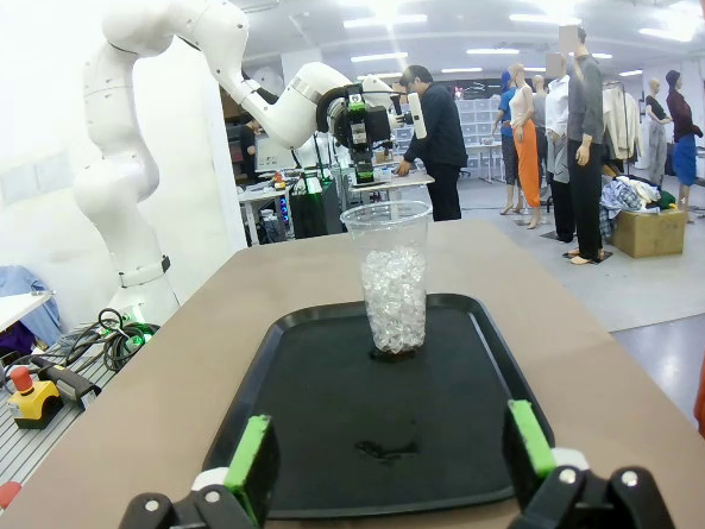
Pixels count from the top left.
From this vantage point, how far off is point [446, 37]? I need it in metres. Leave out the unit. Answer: 4.83
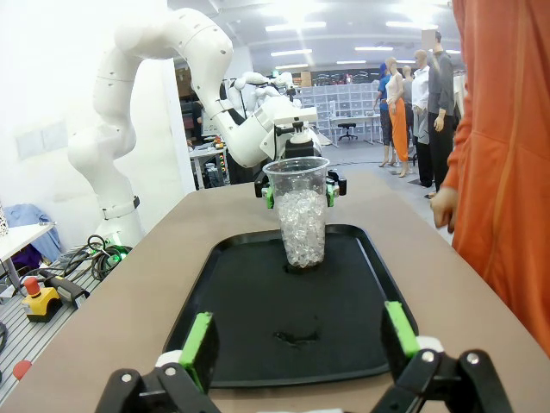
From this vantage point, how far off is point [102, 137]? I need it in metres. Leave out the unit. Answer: 0.72
